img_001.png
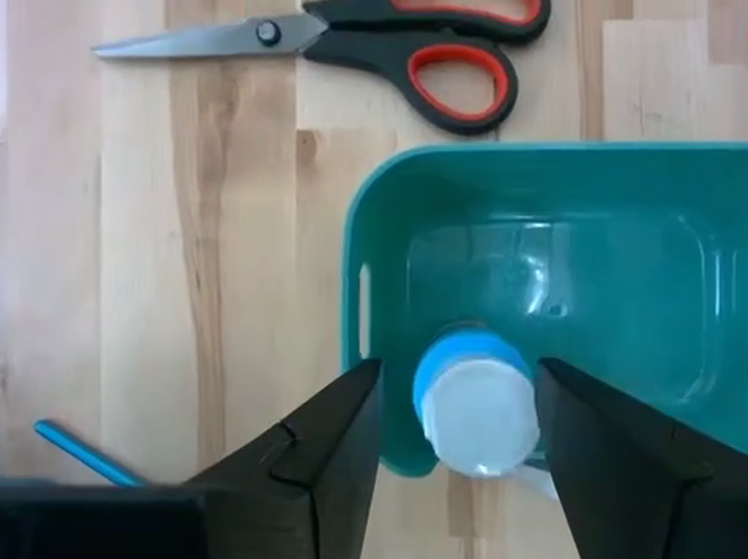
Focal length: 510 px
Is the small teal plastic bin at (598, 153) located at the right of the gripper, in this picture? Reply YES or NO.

YES.

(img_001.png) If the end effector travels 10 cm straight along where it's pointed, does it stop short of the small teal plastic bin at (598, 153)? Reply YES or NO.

NO.

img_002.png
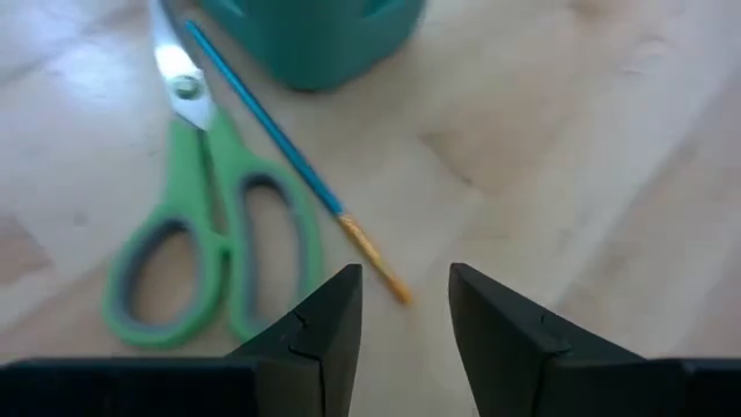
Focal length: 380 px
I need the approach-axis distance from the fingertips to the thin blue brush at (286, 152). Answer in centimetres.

6.2 cm.

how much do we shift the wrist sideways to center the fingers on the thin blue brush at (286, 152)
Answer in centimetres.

Left 4.8 cm.

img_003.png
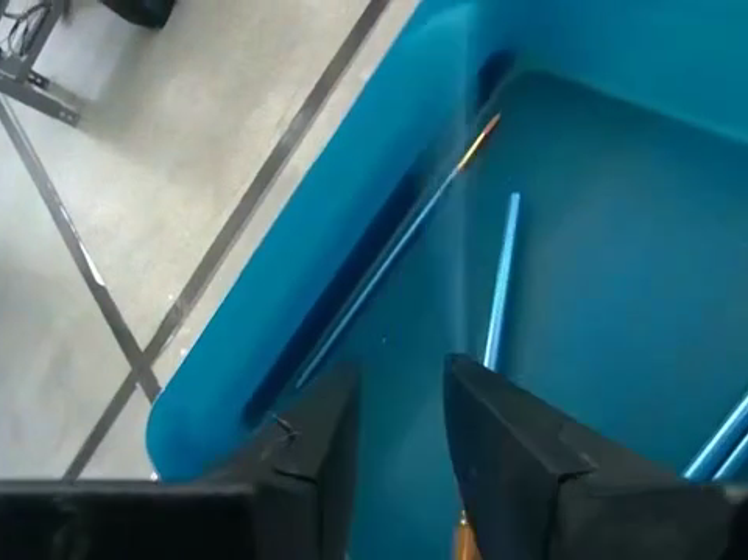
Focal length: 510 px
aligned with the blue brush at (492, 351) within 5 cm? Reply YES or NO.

NO.

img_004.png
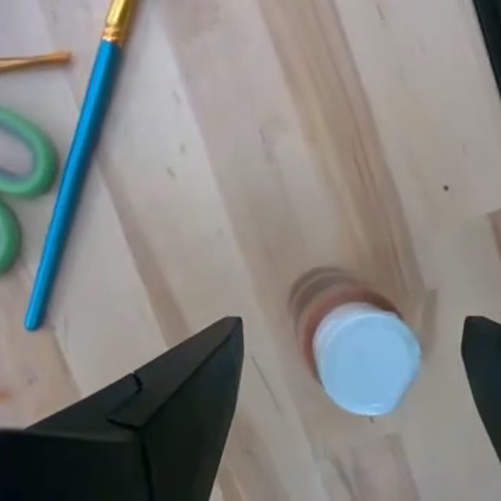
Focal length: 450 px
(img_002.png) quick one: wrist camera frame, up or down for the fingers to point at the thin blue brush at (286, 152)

Up.

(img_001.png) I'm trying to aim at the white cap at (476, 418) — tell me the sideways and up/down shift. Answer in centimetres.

Right 0.3 cm, down 1.0 cm.

